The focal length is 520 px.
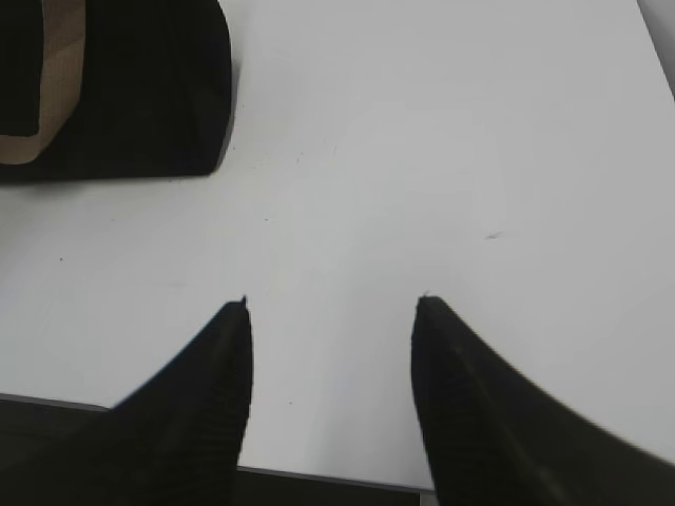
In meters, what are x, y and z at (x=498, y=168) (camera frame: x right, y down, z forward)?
(0.126, -0.052, 0.413)

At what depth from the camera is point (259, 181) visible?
16.21 inches

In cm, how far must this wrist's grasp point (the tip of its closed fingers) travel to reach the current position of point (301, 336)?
22.7

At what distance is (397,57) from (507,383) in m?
0.443

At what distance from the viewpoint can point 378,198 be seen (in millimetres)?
400

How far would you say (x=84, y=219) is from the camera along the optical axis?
1.298 feet

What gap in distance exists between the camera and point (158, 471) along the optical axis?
0.060 meters

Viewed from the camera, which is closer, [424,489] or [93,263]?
[424,489]

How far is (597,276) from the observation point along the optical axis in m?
0.360

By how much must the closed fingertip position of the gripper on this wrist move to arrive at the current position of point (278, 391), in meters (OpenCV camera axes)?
(-0.037, 0.073, 0.203)

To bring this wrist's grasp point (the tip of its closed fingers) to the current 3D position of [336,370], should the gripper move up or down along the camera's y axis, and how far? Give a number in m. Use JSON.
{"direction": "down", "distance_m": 0.062}

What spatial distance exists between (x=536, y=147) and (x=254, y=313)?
0.857 feet

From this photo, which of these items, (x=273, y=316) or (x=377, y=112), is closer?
(x=273, y=316)

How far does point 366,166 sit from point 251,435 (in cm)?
21.8

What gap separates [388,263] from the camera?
1.214ft

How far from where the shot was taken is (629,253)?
14.55 inches

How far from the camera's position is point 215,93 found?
16.43 inches

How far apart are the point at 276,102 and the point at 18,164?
208mm

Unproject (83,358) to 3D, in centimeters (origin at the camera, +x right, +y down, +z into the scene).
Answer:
(-16.6, 8.1, 33.9)

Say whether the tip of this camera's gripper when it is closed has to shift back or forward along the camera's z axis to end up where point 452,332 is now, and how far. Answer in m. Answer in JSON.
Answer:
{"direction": "back", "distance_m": 0.021}

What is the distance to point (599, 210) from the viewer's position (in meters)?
0.390

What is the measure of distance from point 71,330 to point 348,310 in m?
0.186

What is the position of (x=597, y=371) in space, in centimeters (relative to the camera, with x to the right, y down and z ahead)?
(16.1, 8.6, 32.5)

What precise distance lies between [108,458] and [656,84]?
1.727 ft

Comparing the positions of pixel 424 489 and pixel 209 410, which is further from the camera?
pixel 424 489

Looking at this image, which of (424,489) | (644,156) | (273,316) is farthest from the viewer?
(644,156)

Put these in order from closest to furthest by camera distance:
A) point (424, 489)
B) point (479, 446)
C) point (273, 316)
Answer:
point (479, 446)
point (424, 489)
point (273, 316)
